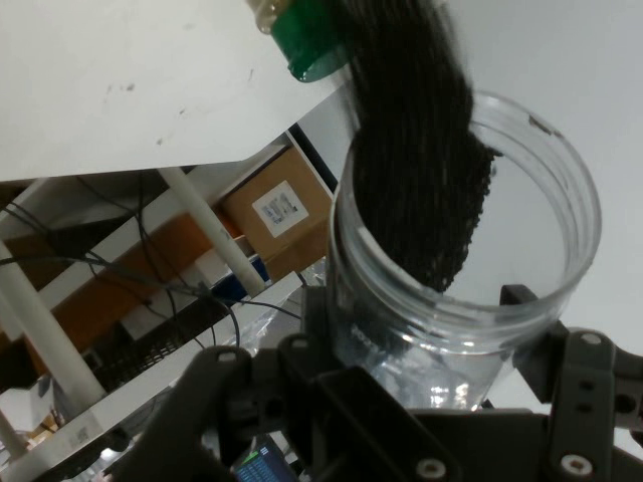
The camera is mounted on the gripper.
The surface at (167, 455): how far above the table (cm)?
Approx. 19.1 cm.

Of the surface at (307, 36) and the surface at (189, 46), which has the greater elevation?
The surface at (307, 36).

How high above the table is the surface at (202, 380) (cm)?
Approx. 18.5 cm.

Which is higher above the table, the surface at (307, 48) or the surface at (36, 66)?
The surface at (307, 48).

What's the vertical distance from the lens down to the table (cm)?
Approx. 18.4 cm.

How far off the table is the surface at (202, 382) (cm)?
Approx. 18.6 cm.

